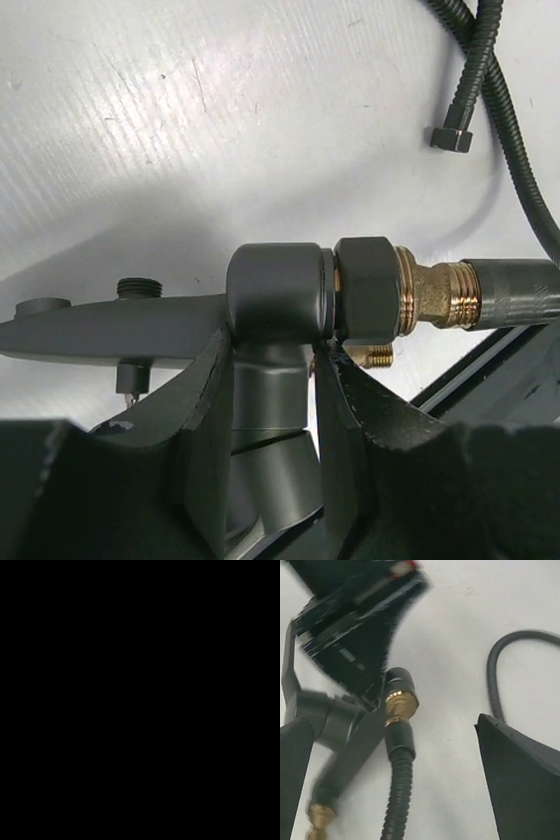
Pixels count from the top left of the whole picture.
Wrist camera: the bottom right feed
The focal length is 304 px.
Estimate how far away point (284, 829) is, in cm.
11.4
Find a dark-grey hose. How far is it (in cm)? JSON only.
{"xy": [401, 808], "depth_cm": 18.8}
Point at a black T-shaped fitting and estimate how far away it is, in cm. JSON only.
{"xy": [336, 722], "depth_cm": 27.7}
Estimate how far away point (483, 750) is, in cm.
14.0
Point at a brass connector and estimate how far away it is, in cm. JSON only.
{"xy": [401, 702], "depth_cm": 24.0}
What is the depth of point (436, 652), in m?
0.446
